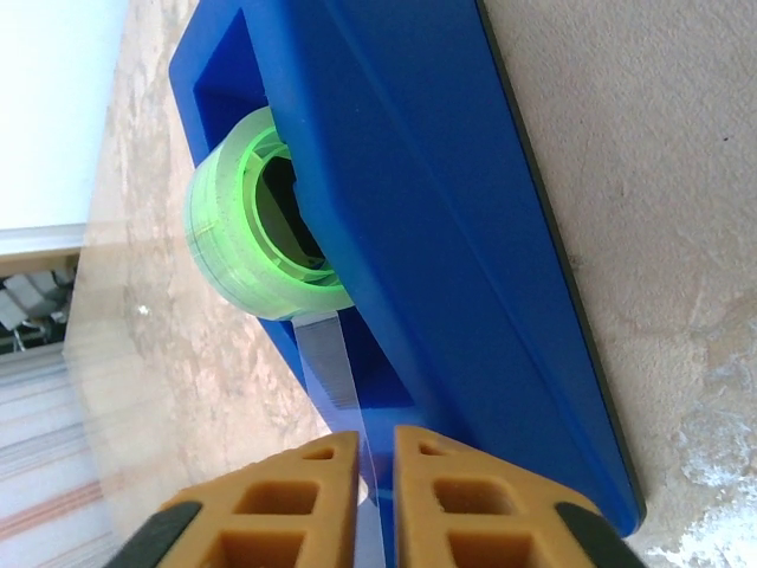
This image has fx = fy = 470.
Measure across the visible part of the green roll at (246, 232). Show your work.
Physical size ≈ 2.3 cm
Opposite edges: (193, 255), (298, 211)
Apparent size = √((298 - 193)² + (255 - 211)²) = 114 px
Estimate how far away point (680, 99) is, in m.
0.10
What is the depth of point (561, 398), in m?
0.10
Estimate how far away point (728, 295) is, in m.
0.10
